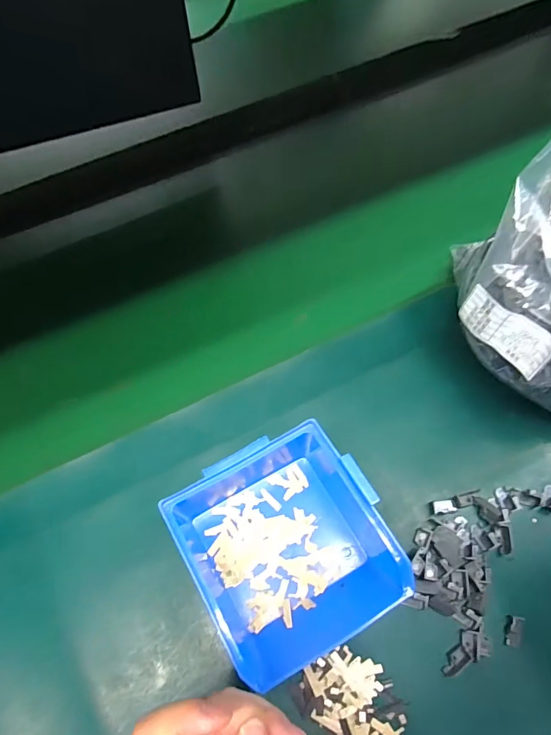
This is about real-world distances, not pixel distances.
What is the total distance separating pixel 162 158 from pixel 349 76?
246mm

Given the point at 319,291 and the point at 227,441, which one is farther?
the point at 319,291

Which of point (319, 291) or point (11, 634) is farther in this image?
point (319, 291)

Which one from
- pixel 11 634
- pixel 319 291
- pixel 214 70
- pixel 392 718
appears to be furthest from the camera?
pixel 214 70

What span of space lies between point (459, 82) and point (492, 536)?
0.56m

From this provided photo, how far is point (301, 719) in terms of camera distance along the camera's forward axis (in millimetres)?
239

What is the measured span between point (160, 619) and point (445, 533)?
0.23 meters

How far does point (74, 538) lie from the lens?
0.30m

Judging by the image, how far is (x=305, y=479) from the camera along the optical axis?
12.61 inches

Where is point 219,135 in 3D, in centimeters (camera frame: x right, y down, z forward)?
(-6.7, -26.9, 57.3)

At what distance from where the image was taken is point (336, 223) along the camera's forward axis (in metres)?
0.46

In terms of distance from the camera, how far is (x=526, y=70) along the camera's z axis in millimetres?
572

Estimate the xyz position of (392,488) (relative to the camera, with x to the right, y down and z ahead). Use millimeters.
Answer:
(96, 102, 319)

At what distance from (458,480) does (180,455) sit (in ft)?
0.76

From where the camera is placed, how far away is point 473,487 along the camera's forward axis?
315 mm

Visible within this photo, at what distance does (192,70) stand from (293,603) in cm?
54.3

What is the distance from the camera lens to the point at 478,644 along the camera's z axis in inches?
9.98

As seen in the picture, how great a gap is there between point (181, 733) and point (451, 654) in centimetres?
21.0

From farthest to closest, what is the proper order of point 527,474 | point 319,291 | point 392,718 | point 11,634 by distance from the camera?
point 319,291, point 527,474, point 11,634, point 392,718

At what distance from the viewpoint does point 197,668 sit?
0.841ft

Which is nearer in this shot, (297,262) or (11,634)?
(11,634)

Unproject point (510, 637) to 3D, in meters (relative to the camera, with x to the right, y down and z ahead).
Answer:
(0.169, 0.194, 0.256)

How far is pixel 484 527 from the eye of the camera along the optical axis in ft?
0.98
